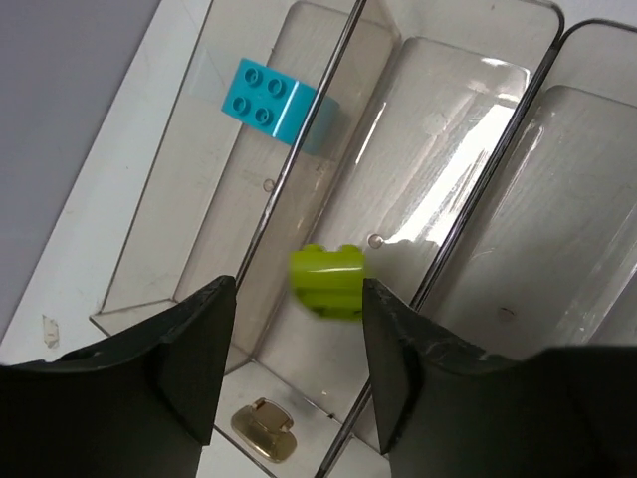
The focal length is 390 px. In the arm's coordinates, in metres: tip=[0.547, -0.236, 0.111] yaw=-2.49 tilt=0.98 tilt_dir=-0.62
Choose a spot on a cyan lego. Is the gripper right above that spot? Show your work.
Cyan lego: pixel (266, 99)
Going straight down, the gripper lands at: (305, 285)
Gap right in the image ≈ -0.040 m
Gap up in the image ≈ 0.095 m
Image right, in the arm's axes = (cos(yaw), sin(yaw)) = (cos(-2.49), sin(-2.49)) = (-0.795, -0.606)
Image up, in the arm's axes = (-sin(yaw), cos(yaw)) = (0.606, -0.795)
Move = gap right · image right + gap up · image up = -0.040 · (-0.795, -0.606) + 0.095 · (0.606, -0.795) = (0.089, -0.051) m
Goal = tip + move = (0.547, -0.236) + (0.089, -0.051) = (0.636, -0.287) m
Distance to move = √(0.089² + (-0.051)²) = 0.103 m
Lined up (within 0.02 m)? 0.103 ≥ 0.02, so no
